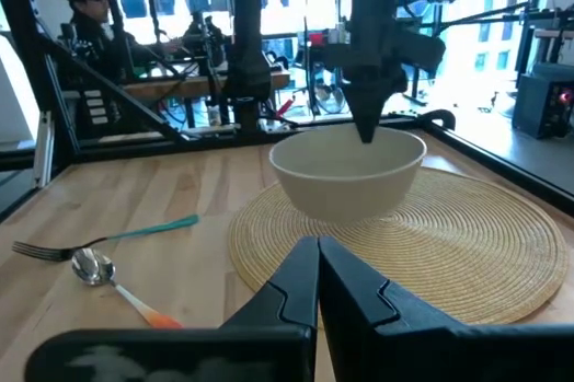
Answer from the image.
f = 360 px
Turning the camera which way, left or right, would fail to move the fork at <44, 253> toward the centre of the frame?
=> right
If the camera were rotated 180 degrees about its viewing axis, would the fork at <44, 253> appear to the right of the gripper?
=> yes
